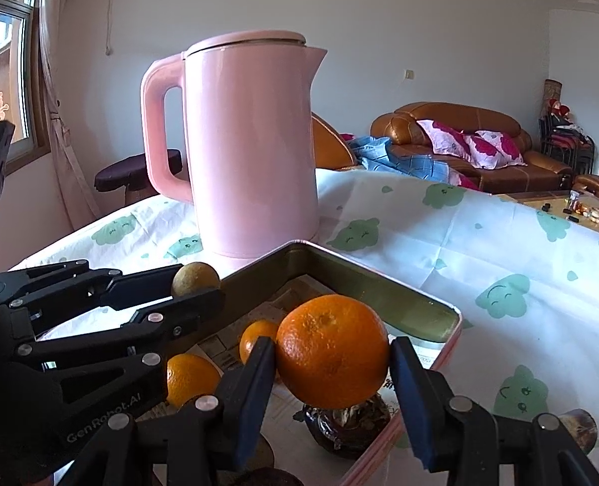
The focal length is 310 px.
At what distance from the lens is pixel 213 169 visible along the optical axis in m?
0.281

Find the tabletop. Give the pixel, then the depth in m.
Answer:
(552, 281), 0.228 m

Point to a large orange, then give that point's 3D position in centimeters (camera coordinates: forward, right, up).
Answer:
(332, 350), at (10.1, 1.1, -3.7)

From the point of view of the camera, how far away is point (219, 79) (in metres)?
0.235

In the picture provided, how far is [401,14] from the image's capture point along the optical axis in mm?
2121

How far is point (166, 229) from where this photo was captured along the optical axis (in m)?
0.391

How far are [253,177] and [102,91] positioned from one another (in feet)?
7.685

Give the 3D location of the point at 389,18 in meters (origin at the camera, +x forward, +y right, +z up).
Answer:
(2.124, 0.727, 2.036)

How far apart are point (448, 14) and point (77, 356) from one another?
3.512 m

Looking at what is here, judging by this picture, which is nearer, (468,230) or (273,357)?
(273,357)

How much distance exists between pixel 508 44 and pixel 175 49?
352.5 cm

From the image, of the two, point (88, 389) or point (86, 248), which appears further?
point (86, 248)

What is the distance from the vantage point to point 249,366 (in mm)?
95

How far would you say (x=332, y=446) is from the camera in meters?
0.127

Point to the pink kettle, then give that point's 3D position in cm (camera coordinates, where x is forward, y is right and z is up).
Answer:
(252, 145), at (26.6, -4.3, 8.7)

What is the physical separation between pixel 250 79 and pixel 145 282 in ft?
0.604

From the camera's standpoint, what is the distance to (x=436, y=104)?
2.424 m

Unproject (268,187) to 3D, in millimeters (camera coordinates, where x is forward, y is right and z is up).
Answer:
(285, -29, 52)

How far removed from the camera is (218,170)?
0.915 ft

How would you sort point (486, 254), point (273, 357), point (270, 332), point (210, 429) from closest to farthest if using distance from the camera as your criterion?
point (210, 429), point (273, 357), point (270, 332), point (486, 254)
